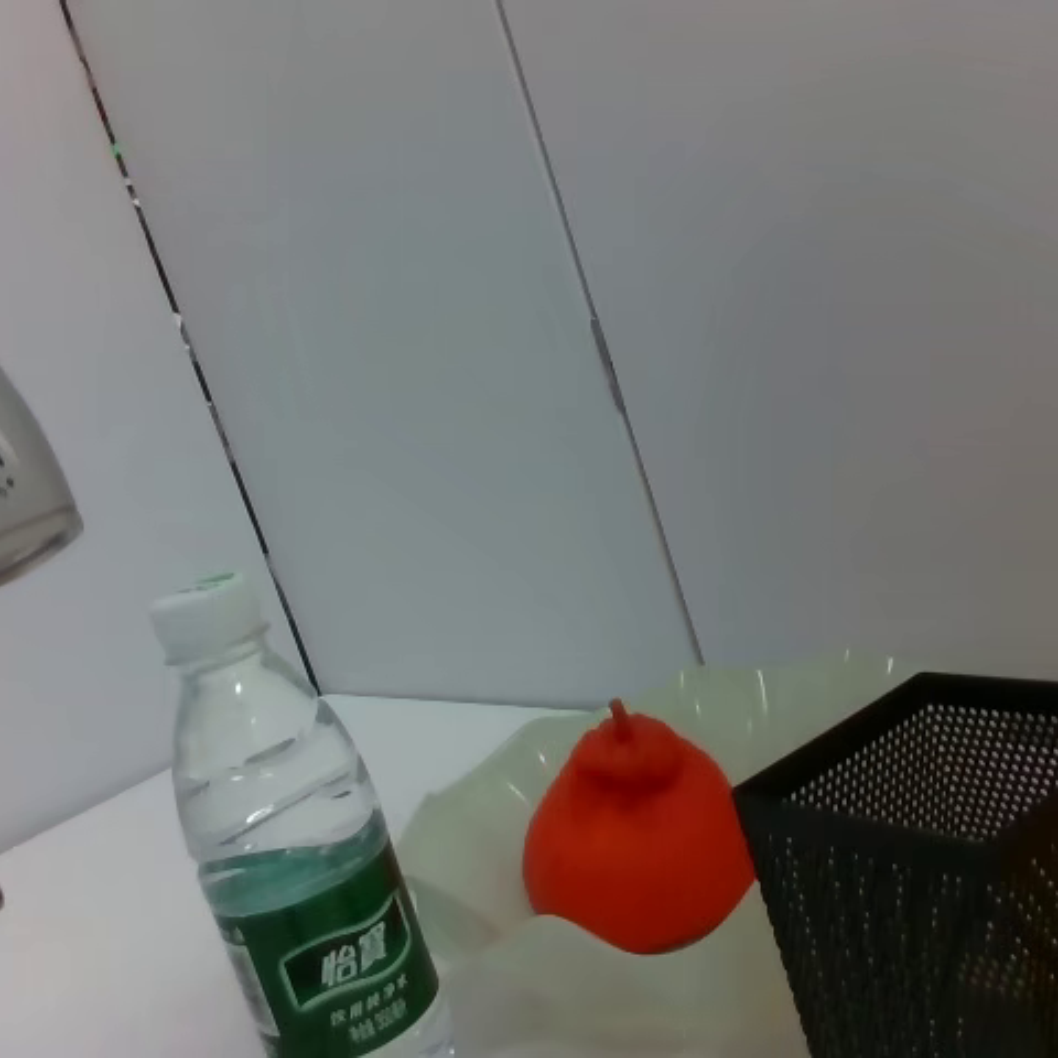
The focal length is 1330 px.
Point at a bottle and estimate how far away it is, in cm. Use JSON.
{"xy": [278, 805], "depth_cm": 40.3}
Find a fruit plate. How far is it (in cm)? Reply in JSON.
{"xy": [534, 979], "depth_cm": 40.9}
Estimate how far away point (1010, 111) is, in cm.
46.5
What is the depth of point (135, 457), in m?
0.921
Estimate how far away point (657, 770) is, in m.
0.479
